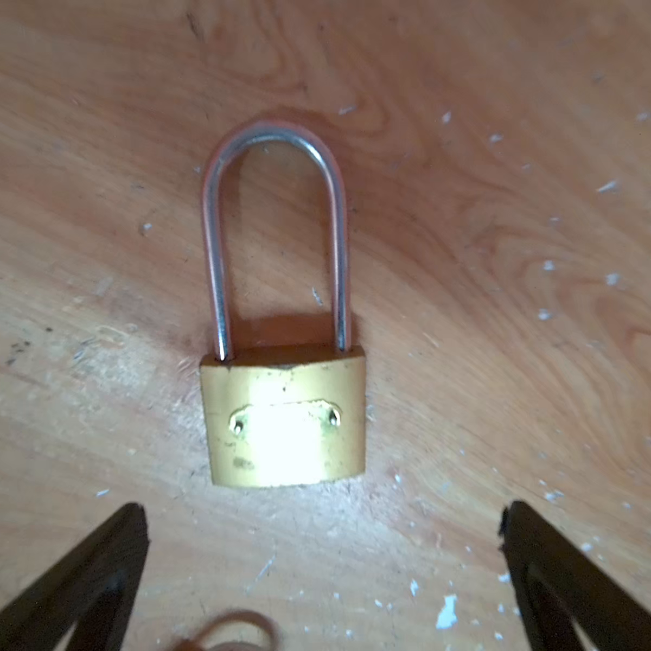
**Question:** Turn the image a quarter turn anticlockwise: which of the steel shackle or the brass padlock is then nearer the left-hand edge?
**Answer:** the steel shackle

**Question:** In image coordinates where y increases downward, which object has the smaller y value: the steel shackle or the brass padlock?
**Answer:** the steel shackle

